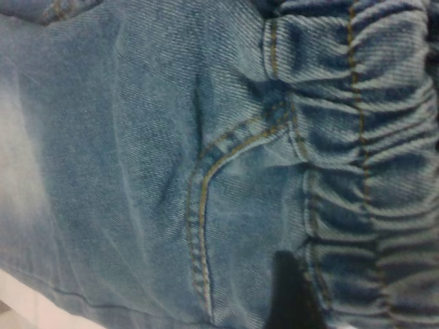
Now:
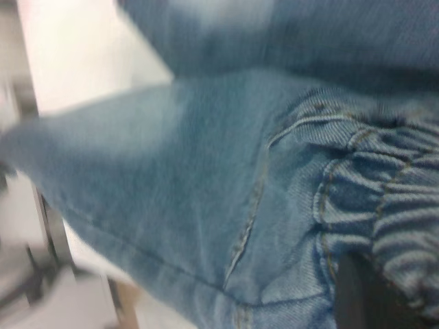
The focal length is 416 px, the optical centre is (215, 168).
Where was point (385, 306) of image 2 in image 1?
on the gripper
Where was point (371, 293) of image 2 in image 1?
on the gripper
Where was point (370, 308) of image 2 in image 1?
on the gripper
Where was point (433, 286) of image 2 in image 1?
on the gripper
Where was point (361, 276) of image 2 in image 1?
on the gripper
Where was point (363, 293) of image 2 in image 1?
on the gripper
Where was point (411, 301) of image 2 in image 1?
on the gripper
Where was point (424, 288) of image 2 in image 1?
on the gripper
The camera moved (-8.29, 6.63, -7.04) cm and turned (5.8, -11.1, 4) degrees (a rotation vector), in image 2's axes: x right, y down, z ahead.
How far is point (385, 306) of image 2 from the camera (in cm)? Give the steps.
Match in image 1: it moves with the camera, so can't triangulate
Depth ≈ 9.3 cm
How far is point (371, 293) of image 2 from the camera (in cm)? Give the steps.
Match in image 1: it moves with the camera, so can't triangulate
Depth ≈ 9.7 cm
